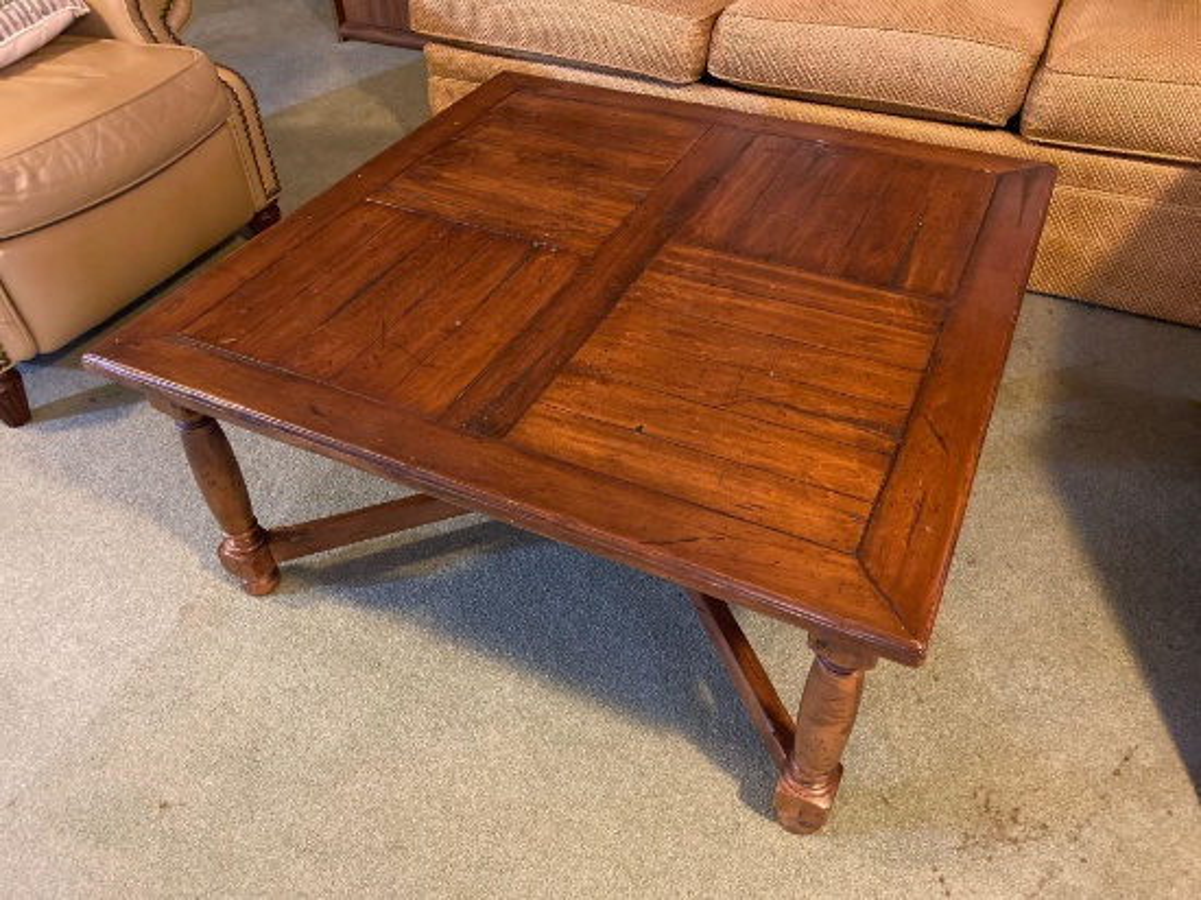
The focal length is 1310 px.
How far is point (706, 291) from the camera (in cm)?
178.6
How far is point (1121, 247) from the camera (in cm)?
245.8
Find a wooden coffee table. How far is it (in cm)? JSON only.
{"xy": [636, 363], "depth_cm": 166.6}
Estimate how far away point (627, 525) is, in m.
1.460
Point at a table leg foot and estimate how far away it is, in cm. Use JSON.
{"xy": [819, 739], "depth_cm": 160.7}
